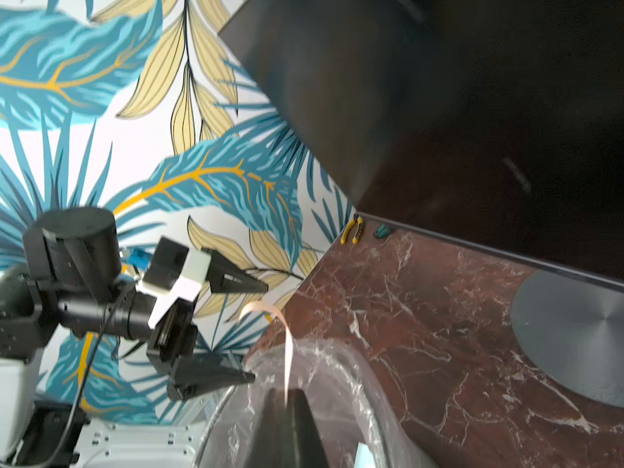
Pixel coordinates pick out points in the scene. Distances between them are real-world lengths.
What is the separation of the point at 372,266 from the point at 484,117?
1.663ft

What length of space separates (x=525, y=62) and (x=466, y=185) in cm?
13.8

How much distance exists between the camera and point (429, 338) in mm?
546

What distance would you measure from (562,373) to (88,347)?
2.844 ft

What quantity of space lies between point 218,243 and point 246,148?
0.760ft

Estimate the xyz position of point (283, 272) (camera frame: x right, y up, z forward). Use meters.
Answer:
(-0.086, -0.104, 0.859)

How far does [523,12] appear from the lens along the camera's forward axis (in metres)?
0.169

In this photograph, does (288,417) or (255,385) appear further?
(255,385)

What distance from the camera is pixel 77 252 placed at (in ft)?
0.794

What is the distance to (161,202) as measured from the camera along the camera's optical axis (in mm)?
638

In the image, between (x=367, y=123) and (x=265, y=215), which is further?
(x=265, y=215)

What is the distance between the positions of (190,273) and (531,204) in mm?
300

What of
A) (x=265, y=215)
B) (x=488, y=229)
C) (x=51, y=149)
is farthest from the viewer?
(x=265, y=215)

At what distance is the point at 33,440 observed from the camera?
363 millimetres

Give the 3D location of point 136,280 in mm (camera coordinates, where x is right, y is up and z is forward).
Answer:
(-191, -47, 305)

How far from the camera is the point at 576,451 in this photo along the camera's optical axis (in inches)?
14.81

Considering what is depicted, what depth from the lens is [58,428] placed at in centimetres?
38.5

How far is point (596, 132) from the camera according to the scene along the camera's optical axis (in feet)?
0.652

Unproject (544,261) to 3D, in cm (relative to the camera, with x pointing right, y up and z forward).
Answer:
(24.0, -2.7, 33.6)

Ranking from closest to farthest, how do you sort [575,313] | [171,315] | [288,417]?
[288,417] → [171,315] → [575,313]

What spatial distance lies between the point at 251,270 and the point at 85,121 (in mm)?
481

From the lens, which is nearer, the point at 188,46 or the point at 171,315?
the point at 171,315

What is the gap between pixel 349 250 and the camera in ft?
2.607
